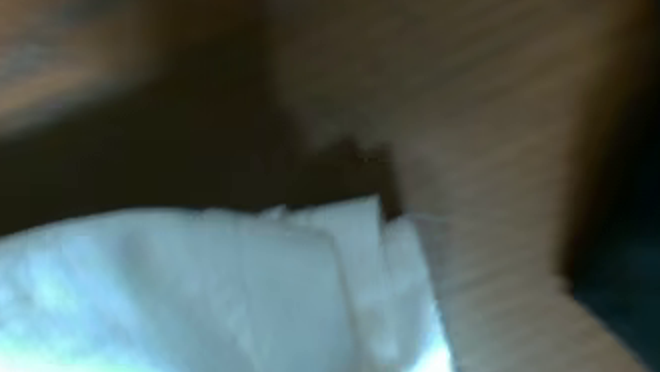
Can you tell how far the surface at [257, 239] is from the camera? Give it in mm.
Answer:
132
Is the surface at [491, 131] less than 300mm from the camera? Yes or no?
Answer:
Yes.
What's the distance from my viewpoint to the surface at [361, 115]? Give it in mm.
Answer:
131
